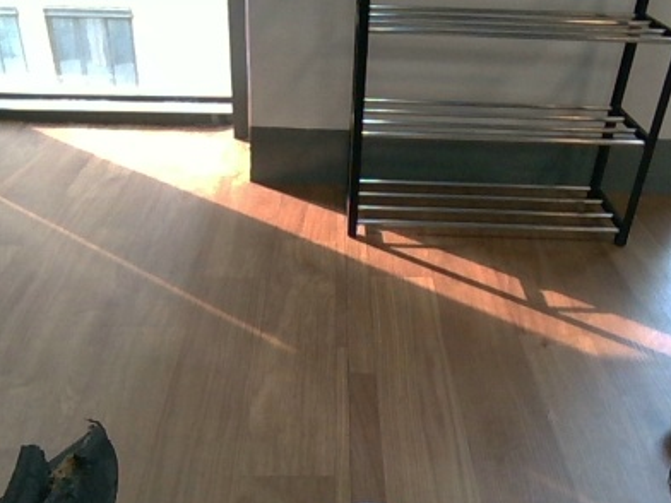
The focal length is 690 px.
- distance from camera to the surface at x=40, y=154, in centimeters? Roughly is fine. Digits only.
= 148
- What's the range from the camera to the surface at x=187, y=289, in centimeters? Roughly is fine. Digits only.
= 102
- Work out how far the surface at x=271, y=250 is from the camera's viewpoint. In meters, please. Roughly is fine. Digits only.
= 1.14
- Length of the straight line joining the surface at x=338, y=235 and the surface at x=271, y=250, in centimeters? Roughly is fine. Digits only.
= 13
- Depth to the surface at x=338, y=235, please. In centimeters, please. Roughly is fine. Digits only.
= 121
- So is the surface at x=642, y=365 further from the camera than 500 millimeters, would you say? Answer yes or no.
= yes
